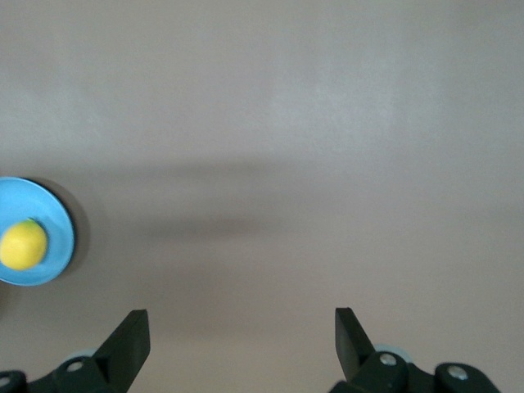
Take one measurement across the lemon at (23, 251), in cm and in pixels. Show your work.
Real span ≈ 8.2 cm
Edges: (23, 221), (23, 269)
Span in pixels = 269 - 221 = 48 px
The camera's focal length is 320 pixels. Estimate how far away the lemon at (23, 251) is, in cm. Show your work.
Depth = focal length * real span / span in pixels = 320 * 8.2 / 48 = 54.7 cm
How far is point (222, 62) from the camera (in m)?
0.507
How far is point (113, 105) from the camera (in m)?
0.530
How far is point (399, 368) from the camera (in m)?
0.100
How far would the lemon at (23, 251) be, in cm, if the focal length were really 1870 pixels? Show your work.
Depth = focal length * real span / span in pixels = 1870 * 8.2 / 48 = 319.5 cm
